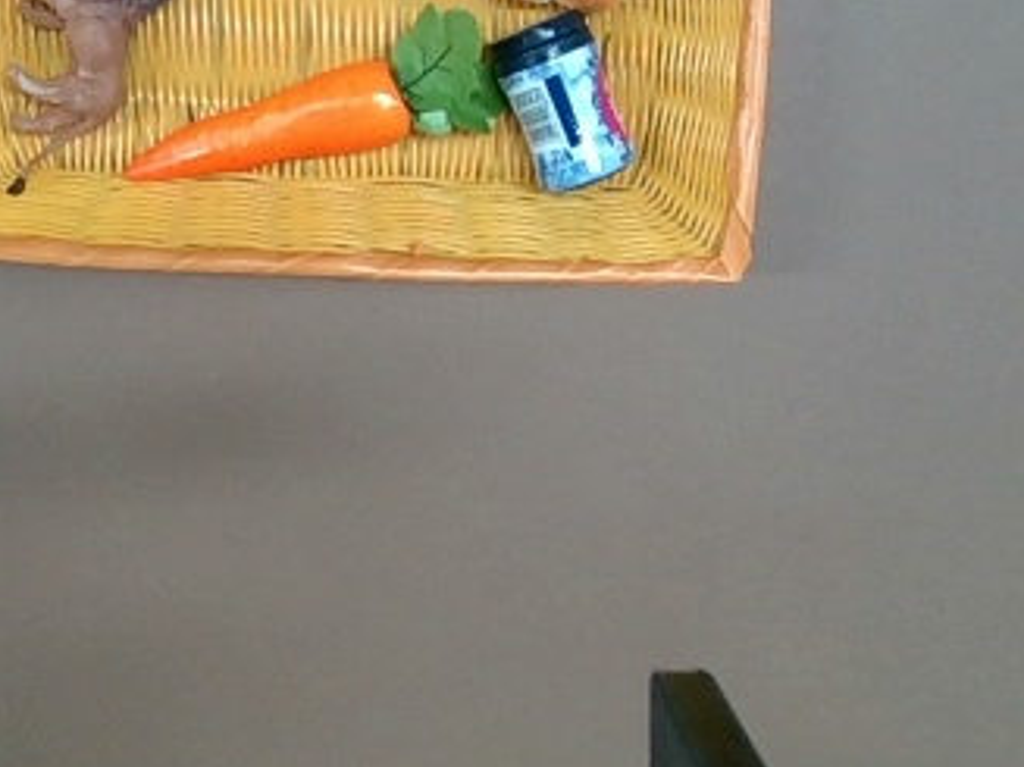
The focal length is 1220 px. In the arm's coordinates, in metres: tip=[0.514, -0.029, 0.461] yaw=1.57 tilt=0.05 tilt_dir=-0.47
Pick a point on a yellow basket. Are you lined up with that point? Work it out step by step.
Yellow basket: at (311, 230)
Spot straight below the gripper: (369, 236)
Gap right in the picture ≈ -0.027 m
Gap up in the picture ≈ 0.002 m
Picture right, in the arm's axes = (cos(yaw), sin(yaw)) = (cos(1.57), sin(1.57)) = (0.001, 1.000)
Picture up, in the arm's axes = (-sin(yaw), cos(yaw)) = (-1.000, 0.001)
Move = gap right · picture right + gap up · picture up = -0.027 · (0.001, 1.000) + 0.002 · (-1.000, 0.001) = (-0.002, -0.027) m
Target = tip + move = (0.514, -0.029) + (-0.002, -0.027) = (0.512, -0.056) m
Length of the move = √((-0.002)² + (-0.027)²) = 0.027 m
Lined up (within 0.02 m)? 0.027 ≥ 0.02, so no
